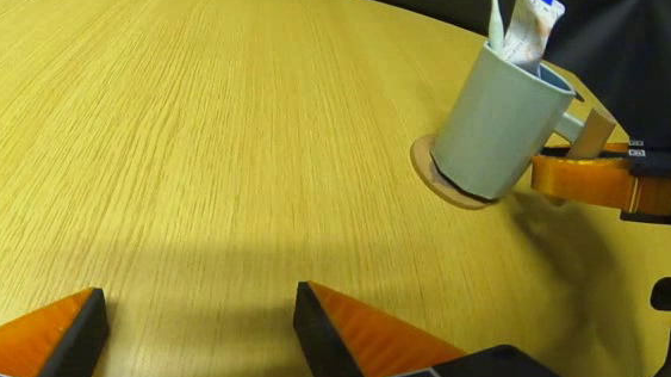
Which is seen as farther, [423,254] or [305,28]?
[305,28]

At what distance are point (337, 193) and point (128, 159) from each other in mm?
116

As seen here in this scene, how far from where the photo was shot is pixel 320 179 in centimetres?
21.7

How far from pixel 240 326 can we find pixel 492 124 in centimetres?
18.8

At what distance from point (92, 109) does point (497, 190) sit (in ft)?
0.896

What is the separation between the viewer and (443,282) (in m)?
0.198

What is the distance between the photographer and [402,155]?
261 mm

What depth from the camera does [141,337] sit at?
12.3cm

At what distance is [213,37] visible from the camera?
0.981ft

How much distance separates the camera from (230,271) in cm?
15.9

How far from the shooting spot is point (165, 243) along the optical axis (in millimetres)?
154

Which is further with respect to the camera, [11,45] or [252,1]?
[252,1]

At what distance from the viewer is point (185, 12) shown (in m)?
0.323

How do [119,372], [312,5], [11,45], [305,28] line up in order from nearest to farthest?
1. [119,372]
2. [11,45]
3. [305,28]
4. [312,5]

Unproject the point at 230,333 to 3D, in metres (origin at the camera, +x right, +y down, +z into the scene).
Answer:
(-0.037, 0.067, 0.140)

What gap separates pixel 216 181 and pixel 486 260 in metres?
0.169

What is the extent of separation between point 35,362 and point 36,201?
0.106 meters

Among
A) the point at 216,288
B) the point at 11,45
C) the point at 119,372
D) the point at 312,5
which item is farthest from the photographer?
the point at 312,5

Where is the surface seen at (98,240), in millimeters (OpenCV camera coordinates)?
(-99, 29, 141)

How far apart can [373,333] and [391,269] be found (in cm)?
7.7

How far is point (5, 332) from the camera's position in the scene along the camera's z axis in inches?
2.92

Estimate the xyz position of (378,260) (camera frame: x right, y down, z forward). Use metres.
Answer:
(0.023, 0.041, 0.192)
